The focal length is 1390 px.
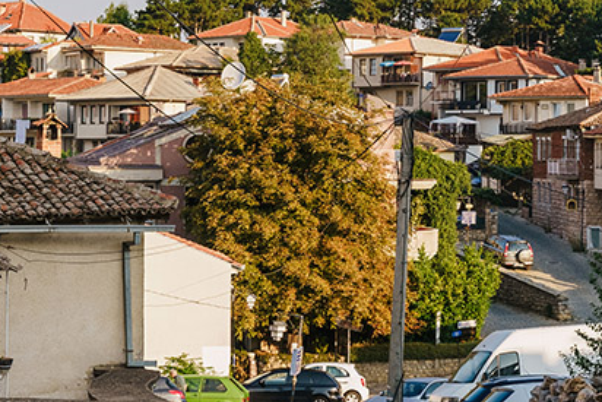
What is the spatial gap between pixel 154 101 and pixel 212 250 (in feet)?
103

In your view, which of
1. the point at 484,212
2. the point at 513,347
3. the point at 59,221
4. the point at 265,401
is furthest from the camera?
the point at 484,212

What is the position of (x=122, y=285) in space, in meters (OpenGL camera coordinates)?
(-2.91, -1.38, -22.66)

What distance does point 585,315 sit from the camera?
58343 mm

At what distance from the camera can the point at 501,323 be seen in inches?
2268

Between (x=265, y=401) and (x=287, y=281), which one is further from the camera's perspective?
(x=287, y=281)

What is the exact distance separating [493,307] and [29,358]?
4068 cm

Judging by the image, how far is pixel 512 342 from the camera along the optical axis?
3094 centimetres

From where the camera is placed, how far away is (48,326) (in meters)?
22.4

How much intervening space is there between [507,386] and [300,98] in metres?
29.5

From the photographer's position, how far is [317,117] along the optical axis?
5086cm

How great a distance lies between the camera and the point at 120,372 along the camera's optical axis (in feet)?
64.2

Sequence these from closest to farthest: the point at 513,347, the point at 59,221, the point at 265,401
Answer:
the point at 59,221
the point at 513,347
the point at 265,401

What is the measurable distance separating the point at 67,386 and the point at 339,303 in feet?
93.1

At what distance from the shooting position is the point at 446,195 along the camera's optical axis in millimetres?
62381

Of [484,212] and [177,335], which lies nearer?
[177,335]

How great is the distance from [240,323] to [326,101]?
9170 millimetres

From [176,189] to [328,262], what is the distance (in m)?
13.9

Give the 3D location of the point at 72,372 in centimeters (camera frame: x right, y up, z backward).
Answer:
(-371, -277, -2261)

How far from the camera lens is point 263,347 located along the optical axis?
52521mm

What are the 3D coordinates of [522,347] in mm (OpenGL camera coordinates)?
(4837, -3191, -30949)

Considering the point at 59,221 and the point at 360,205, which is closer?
the point at 59,221

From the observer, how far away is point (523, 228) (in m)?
78.7
